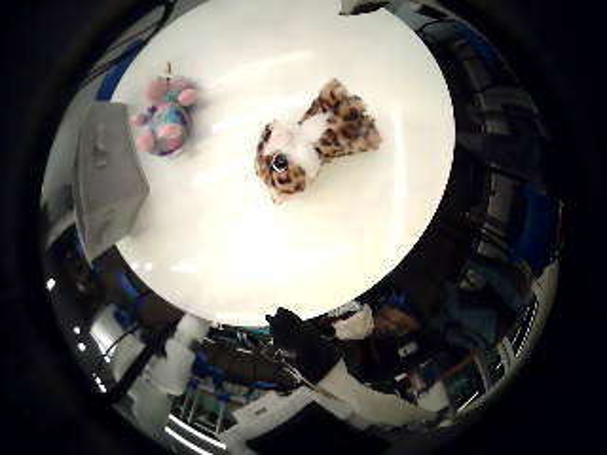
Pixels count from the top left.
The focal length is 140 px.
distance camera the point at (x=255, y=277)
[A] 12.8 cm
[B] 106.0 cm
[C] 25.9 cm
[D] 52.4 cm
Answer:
C
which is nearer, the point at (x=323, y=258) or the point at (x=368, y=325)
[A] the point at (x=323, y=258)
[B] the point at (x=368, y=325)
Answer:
A
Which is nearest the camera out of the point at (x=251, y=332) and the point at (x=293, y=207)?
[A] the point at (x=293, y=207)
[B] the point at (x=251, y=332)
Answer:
A
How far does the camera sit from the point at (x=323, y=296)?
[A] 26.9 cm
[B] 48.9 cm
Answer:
A
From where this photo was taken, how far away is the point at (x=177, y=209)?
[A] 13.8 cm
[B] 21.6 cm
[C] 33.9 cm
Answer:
B
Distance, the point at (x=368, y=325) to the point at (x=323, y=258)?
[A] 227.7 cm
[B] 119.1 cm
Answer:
B
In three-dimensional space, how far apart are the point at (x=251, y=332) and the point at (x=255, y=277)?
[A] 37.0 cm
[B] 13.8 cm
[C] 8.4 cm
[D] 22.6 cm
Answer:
A
